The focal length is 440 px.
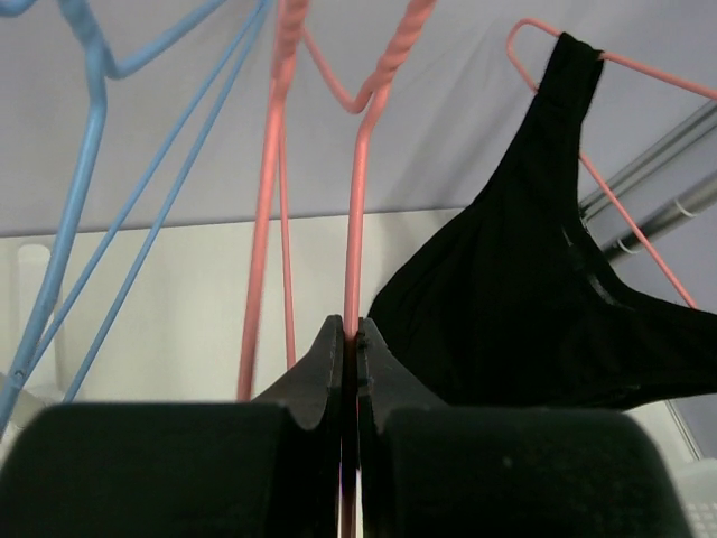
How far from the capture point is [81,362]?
1.463ft

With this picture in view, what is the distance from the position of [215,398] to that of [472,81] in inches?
16.96

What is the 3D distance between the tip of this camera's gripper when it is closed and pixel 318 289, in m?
0.419

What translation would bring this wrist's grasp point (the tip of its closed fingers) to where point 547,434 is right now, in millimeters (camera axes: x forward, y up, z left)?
(-116, 7, -16)

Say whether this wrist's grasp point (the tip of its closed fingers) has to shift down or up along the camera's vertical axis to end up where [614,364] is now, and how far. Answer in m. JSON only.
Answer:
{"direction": "down", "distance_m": 0.059}

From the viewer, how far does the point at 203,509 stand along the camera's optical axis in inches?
1.17

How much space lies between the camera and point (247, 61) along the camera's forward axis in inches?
14.02

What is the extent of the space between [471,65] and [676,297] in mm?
548

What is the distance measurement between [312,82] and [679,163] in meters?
0.611

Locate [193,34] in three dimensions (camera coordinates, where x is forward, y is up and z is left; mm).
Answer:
(323, 178, 125)

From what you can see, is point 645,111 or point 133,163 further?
point 645,111

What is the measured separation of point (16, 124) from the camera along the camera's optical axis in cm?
35.2

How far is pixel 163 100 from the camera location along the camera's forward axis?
0.368 meters

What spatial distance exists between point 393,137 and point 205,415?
49.5 cm

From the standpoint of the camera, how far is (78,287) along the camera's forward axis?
464 millimetres

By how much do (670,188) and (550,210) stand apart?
463mm

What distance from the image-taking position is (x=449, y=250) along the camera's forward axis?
0.502m

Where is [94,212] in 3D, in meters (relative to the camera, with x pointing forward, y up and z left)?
(0.476, 0.067, 0.292)

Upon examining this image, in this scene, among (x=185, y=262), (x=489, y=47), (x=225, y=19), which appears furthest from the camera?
(x=185, y=262)

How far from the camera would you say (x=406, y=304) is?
55.7cm

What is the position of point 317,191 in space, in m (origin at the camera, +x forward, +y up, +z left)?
(0.559, 0.105, 0.054)

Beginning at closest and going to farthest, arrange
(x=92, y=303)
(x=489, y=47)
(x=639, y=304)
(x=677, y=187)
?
1. (x=639, y=304)
2. (x=489, y=47)
3. (x=92, y=303)
4. (x=677, y=187)

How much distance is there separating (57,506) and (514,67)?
1.666 ft

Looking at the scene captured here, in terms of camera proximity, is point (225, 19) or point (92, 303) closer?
point (225, 19)

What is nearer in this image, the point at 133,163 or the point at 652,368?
the point at 652,368

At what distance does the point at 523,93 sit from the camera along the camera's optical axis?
48.7 cm

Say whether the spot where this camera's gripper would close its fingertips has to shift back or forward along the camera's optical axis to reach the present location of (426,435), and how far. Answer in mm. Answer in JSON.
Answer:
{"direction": "back", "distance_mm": 116}
